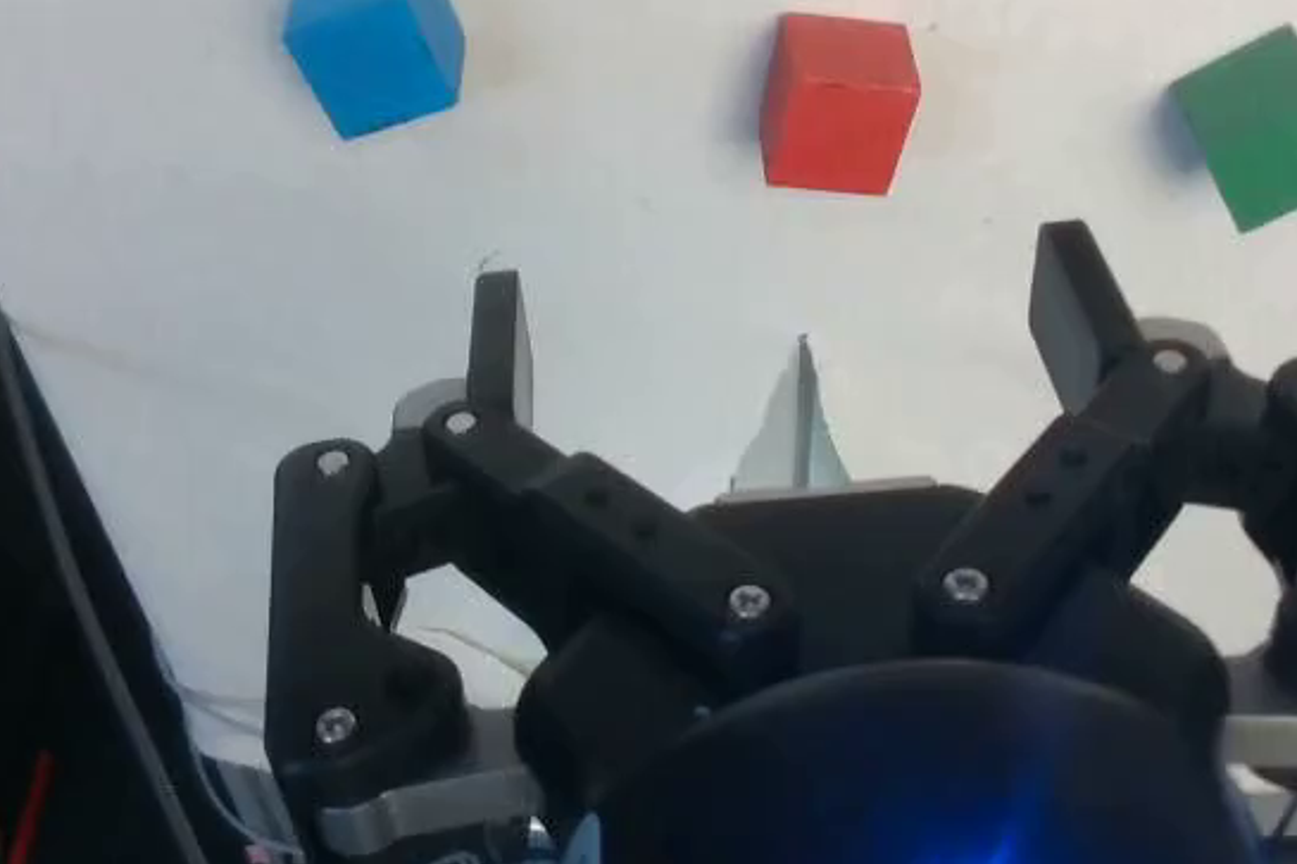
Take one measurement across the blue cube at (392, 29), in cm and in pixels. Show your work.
Actual span ≈ 6.4 cm
Opposite edges: (300, 67), (450, 7)
Apparent span = √((450 − 300)² + (67 − 7)²) = 162 px
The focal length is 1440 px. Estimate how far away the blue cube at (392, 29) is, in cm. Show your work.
Depth = focal length × actual span / apparent span = 1440 × 6.4 / 162 = 56.9 cm
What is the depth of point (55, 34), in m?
0.58
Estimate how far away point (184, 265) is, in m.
0.67
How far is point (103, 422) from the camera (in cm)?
74.6
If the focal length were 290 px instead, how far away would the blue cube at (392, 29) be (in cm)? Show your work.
Depth = focal length × actual span / apparent span = 290 × 6.4 / 162 = 11.5 cm
